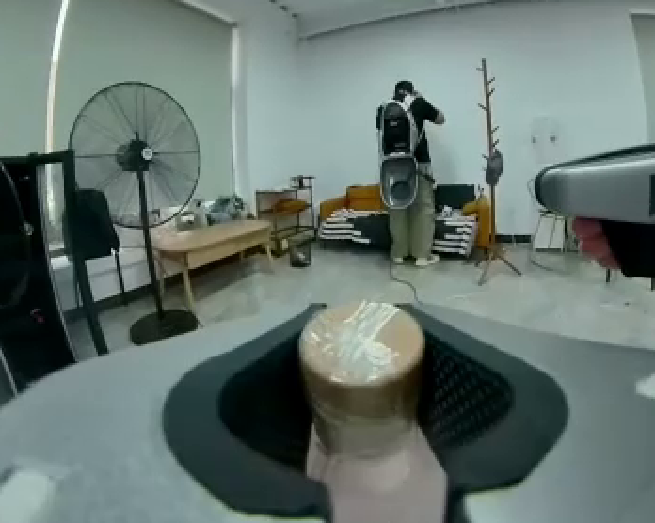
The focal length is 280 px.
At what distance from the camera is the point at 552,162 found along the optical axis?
7.034ft

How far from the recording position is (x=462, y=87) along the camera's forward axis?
2.362 meters

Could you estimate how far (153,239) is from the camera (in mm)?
2016

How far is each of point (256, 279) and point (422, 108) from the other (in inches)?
79.39

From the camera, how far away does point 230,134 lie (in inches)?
107.02

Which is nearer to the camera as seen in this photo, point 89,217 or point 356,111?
point 89,217

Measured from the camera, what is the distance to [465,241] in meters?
2.351

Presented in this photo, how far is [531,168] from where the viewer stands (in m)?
2.344

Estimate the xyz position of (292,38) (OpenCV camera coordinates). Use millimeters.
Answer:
(-515, -2779, 2856)

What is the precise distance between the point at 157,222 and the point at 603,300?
2.771 meters

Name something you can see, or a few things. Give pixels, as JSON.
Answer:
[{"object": "small pale bottle", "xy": [358, 371]}]

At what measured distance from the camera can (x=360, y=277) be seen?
2.395 metres

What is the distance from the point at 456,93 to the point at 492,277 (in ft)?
6.289

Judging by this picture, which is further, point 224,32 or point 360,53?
point 360,53

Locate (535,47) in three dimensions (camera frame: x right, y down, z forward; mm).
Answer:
(2130, -2010, 1856)

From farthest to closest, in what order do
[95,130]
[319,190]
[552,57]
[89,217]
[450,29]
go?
[319,190] > [450,29] > [552,57] > [89,217] > [95,130]

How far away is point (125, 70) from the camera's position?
5.341 ft

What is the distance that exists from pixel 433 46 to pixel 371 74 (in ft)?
2.611
